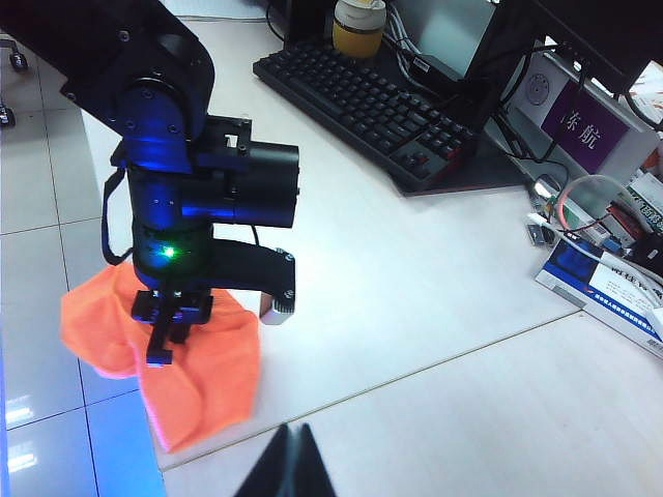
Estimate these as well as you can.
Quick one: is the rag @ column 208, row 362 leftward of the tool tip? yes
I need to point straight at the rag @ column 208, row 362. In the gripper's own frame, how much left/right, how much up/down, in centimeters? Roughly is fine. 11 to the left, 22 down
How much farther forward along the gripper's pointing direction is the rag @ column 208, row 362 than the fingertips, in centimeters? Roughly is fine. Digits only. 23
